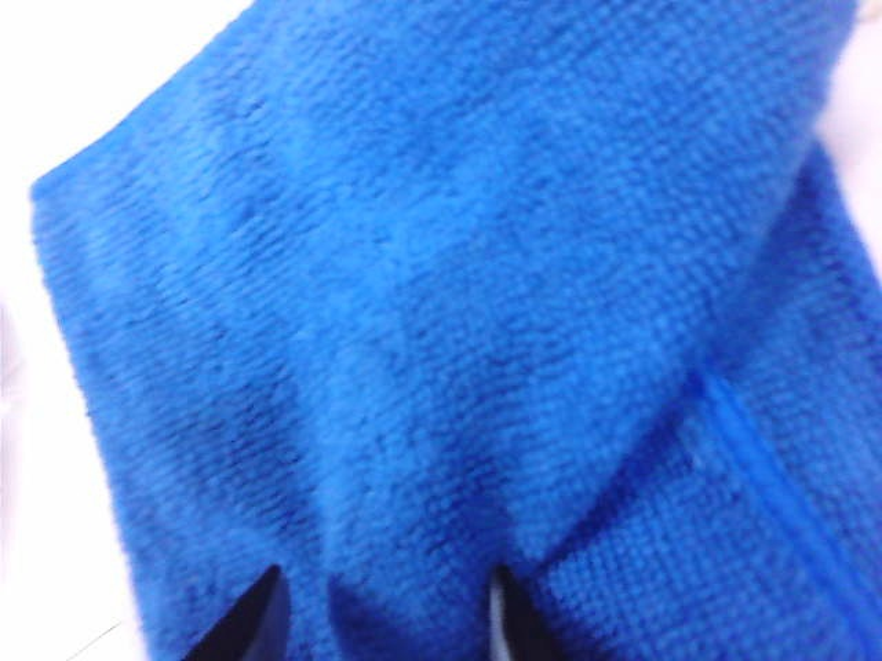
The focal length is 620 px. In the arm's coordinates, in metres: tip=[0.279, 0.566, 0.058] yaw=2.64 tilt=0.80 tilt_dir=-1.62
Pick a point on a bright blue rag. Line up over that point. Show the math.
Bright blue rag: pixel (438, 292)
Going straight down, the gripper lands at: (394, 570)
Gap right in the picture ~ 0.009 m
Gap up in the picture ~ 0.042 m
Picture right, in the arm's axes = (cos(yaw), sin(yaw)) = (cos(2.64), sin(2.64)) = (-0.877, 0.481)
Picture up, in the arm's axes = (-sin(yaw), cos(yaw)) = (-0.481, -0.877)
Move = gap right * picture right + gap up * picture up = 0.009 * (-0.877, 0.481) + 0.042 * (-0.481, -0.877) = (-0.028, -0.033) m
Goal = tip + move = (0.279, 0.566) + (-0.028, -0.033) = (0.251, 0.533) m
Length of the move = sqrt((-0.028)**2 + (-0.033)**2) = 0.043 m
Lined up already (within 0.02 m)? 0.043 >= 0.02, so no
